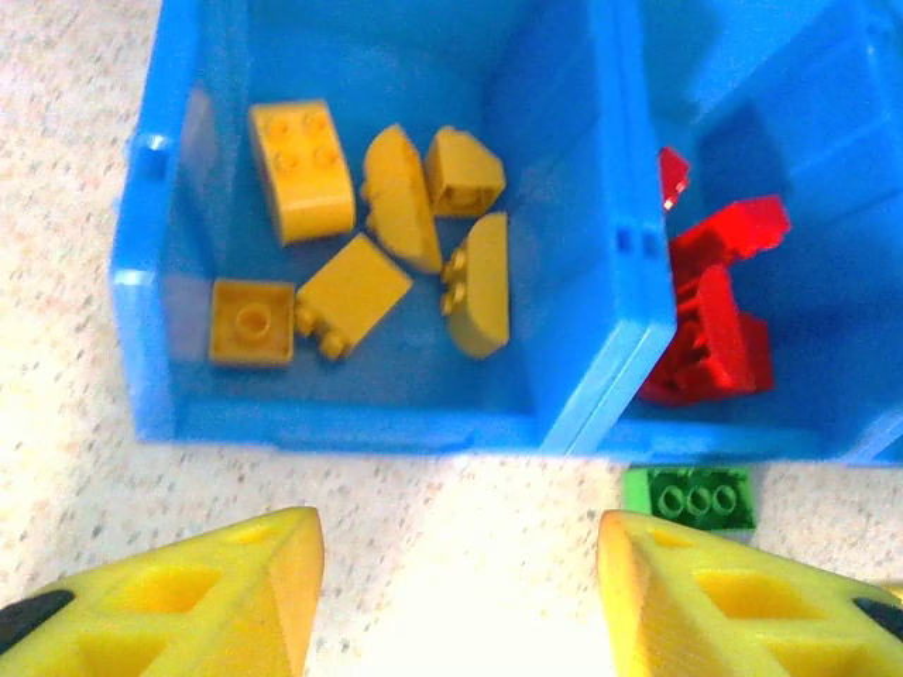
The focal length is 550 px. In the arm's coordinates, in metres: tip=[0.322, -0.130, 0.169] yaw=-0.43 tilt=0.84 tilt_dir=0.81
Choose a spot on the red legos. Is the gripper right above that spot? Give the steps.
Red legos: pixel (706, 318)
Spot straight below the gripper: (335, 522)
Error right in the image ≈ 0.159 m
Error up in the image ≈ 0.092 m
Image right, in the arm's axes = (cos(yaw), sin(yaw)) = (cos(-0.43), sin(-0.43)) = (0.909, -0.417)
Image up, in the arm's axes = (-sin(yaw), cos(yaw)) = (0.417, 0.909)
Move = error right · image right + error up · image up = 0.159 · (0.909, -0.417) + 0.092 · (0.417, 0.909) = (0.183, 0.017) m
New position = tip + move = (0.322, -0.130) + (0.183, 0.017) = (0.505, -0.113) m
Distance to move = √(0.183² + 0.017²) = 0.184 m
Lined up (within 0.02 m)? 0.184 ≥ 0.02, so no
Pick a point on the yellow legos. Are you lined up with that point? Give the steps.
Yellow legos: pixel (356, 291)
Spot straight below the gripper: (335, 522)
Error right in the image ≈ -0.002 m
Error up in the image ≈ 0.093 m
Image right, in the arm's axes = (cos(yaw), sin(yaw)) = (cos(-0.43), sin(-0.43)) = (0.909, -0.417)
Image up, in the arm's axes = (-sin(yaw), cos(yaw)) = (0.417, 0.909)
Move = error right · image right + error up · image up = -0.002 · (0.909, -0.417) + 0.093 · (0.417, 0.909) = (0.037, 0.085) m
New position = tip + move = (0.322, -0.130) + (0.037, 0.085) = (0.359, -0.045) m
Distance to move = √(0.037² + 0.085²) = 0.093 m
Lined up (within 0.02 m)? 0.093 ≥ 0.02, so no
